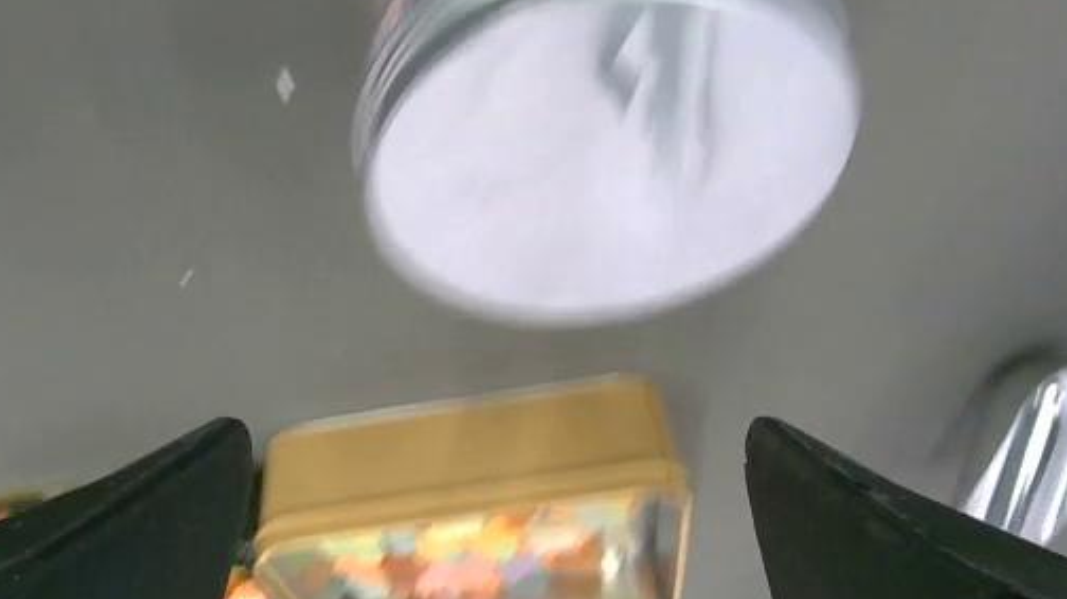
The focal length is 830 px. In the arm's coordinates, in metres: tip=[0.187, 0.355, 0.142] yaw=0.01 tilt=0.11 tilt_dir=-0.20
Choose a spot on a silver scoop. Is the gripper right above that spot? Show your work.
Silver scoop: at (1063, 432)
Where the gripper would land: (451, 30)
Error right in the picture ≈ 0.277 m
Error up in the picture ≈ -0.201 m
Picture right, in the arm's axes = (cos(yaw), sin(yaw)) = (cos(0.01), sin(0.01)) = (1.000, 0.010)
Picture up, in the arm's axes = (-sin(yaw), cos(yaw)) = (-0.010, 1.000)
Move = error right × picture right + error up × picture up = 0.277 × (1.000, 0.010) + (-0.201) × (-0.010, 1.000) = (0.279, -0.198) m
Goal = tip + move = (0.187, 0.355) + (0.279, -0.198) = (0.466, 0.157) m
Distance to move = √(0.279² + (-0.198)²) = 0.342 m
Lined up (within 0.02 m)? 0.342 ≥ 0.02, so no
